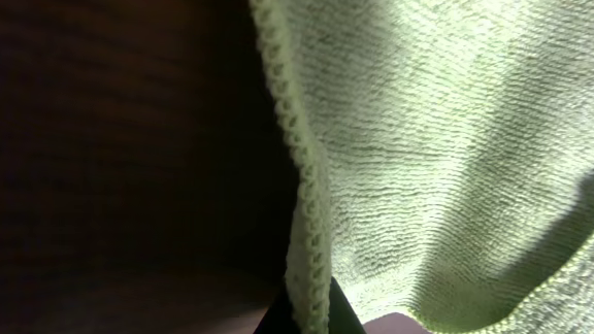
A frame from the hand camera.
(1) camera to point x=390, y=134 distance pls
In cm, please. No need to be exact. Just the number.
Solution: 9
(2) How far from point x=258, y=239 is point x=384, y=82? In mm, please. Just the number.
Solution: 49
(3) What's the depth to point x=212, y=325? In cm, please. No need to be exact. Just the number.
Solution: 8
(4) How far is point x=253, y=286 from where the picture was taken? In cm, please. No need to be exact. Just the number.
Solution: 8
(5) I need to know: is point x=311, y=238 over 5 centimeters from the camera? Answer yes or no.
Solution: Yes.
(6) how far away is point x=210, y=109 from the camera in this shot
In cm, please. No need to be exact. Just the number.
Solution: 6
